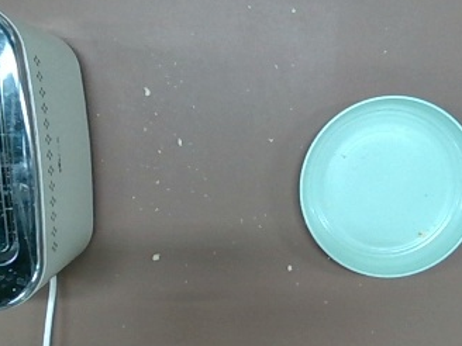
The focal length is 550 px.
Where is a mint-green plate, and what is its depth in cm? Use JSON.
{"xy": [390, 170], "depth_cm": 60.0}
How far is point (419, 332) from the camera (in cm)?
62.7
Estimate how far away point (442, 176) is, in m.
0.599
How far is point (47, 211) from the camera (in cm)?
44.3
